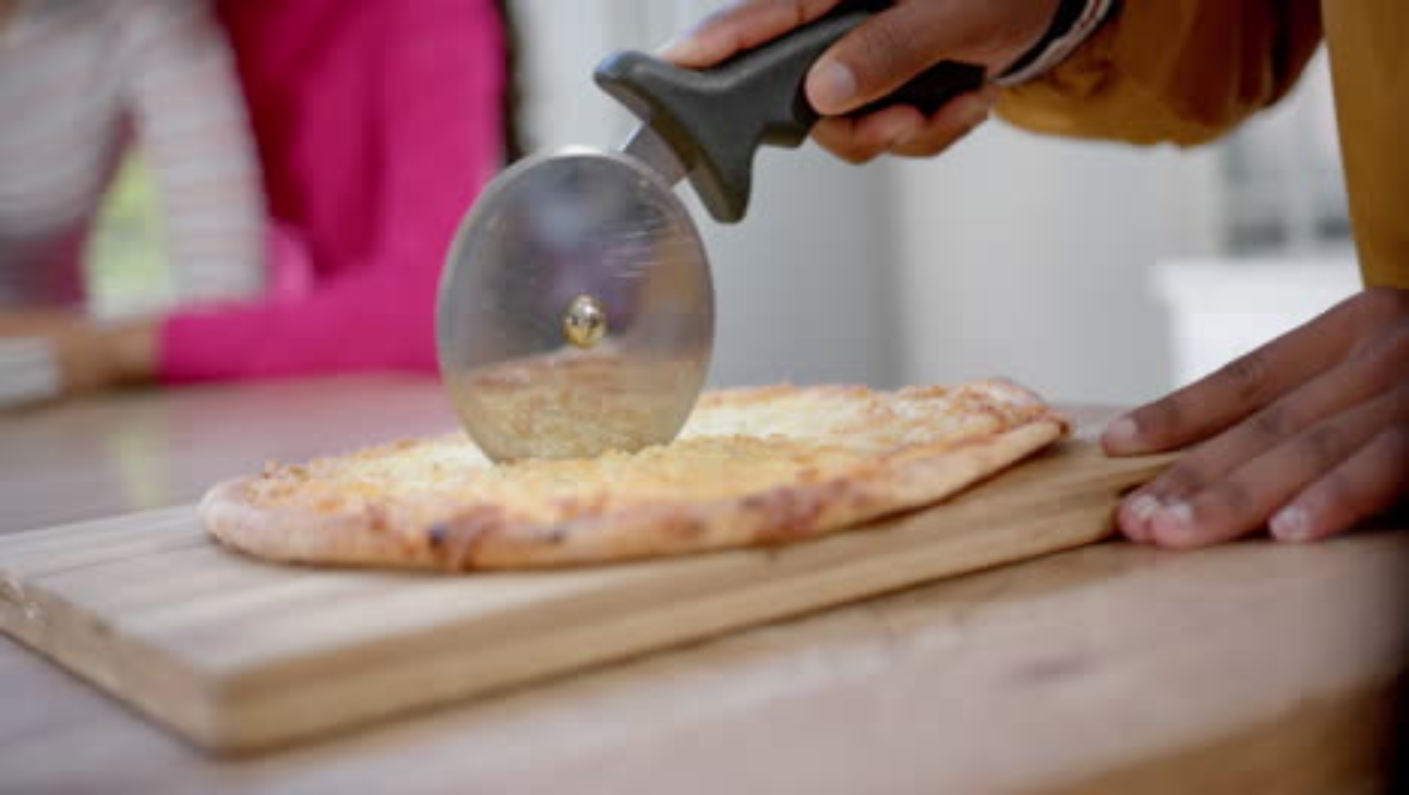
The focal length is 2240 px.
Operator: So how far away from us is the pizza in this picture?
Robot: About 0.712 m.
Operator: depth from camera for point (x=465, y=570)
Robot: About 0.674 m.
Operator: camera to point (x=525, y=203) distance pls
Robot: About 0.794 m.
